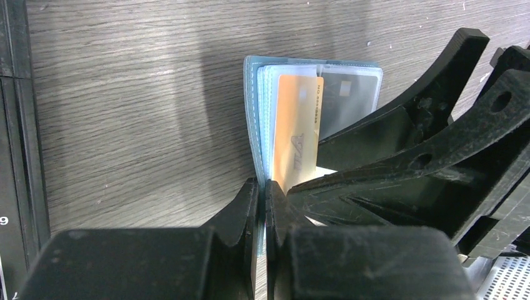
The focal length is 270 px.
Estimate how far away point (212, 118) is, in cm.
15.9
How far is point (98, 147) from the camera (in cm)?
13.0
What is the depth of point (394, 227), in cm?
3.4
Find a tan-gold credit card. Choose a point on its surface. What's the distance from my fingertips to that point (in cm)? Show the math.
Where the fingertips would meet: pixel (259, 184), depth ~ 14.9 cm
Tan-gold credit card: pixel (299, 107), depth ~ 15.3 cm
Ahead = object depth - fingertip depth = 15.3 - 14.9 = 0.4 cm
Right of the fingertips ~ 2.2 cm
Down from the fingertips ~ -4.3 cm
Distance = sqrt(ahead**2 + right**2 + down**2) = sqrt(0.4**2 + 2.2**2 + (-4.3)**2) = 4.8 cm
